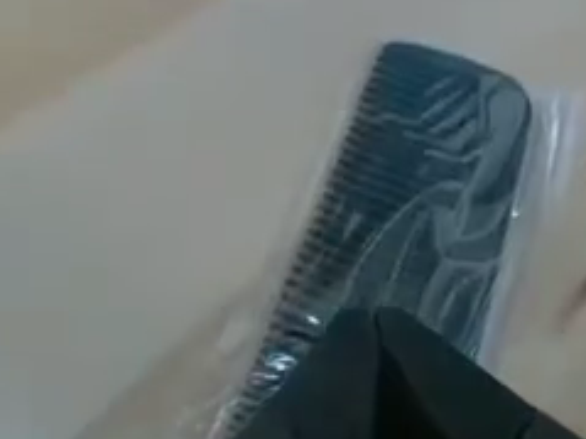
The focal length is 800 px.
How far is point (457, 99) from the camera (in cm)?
12.7
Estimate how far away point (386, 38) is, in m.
0.133
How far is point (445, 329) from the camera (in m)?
0.110
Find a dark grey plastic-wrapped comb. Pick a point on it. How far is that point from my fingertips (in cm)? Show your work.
Where the fingertips would meet: at (382, 345), depth ≈ 11.0 cm
Dark grey plastic-wrapped comb: at (405, 246), depth ≈ 11.4 cm
Forward = object depth − fingertip depth = 11.4 − 11.0 = 0.4 cm
Right of the fingertips ≈ 0.4 cm
Down from the fingertips ≈ -1.3 cm
Straight-line distance = √(forward² + right² + down²) = √(0.4² + 0.4² + (-1.3)²) = 1.4 cm
